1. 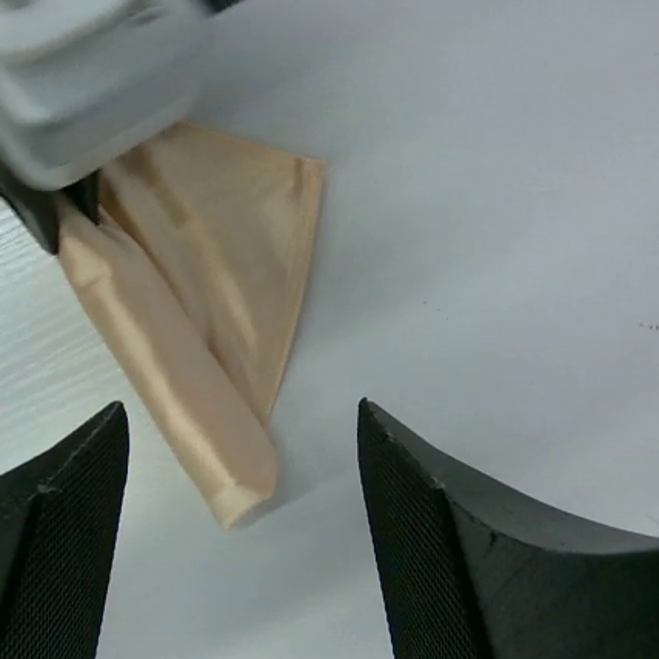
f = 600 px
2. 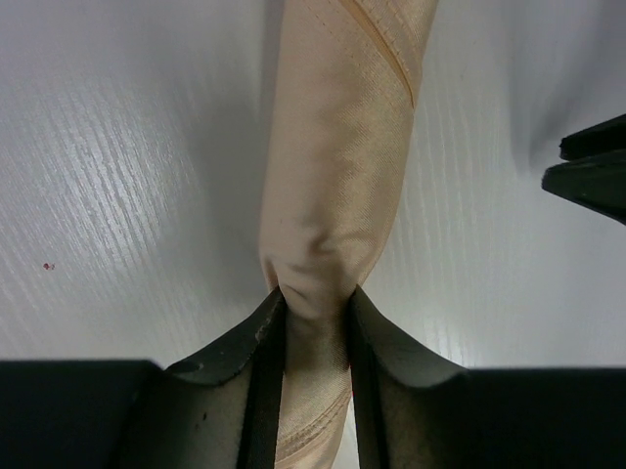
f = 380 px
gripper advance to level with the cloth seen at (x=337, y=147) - 11 millimetres
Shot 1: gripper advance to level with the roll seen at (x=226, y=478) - 38 millimetres
